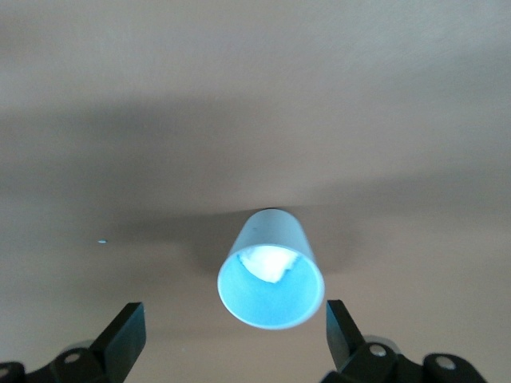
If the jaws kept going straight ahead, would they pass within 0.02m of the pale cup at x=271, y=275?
No.
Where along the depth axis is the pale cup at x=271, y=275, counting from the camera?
Approximately 0.281m.
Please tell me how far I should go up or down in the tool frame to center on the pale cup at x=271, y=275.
0.029m down.
